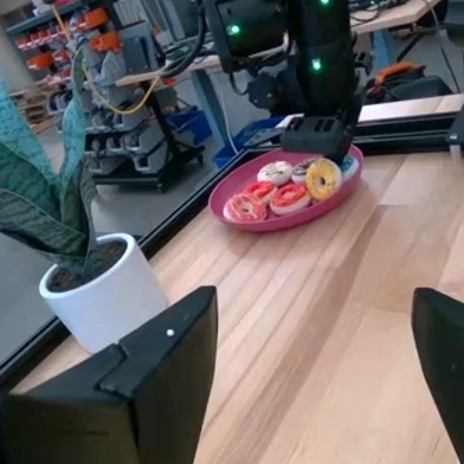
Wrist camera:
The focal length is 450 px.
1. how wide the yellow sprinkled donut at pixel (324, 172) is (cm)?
4.3cm
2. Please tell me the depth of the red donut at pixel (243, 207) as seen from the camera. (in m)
0.519m
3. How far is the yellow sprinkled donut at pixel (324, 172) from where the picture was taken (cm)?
49.6cm
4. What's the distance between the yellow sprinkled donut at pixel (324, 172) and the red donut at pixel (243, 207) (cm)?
10.0cm
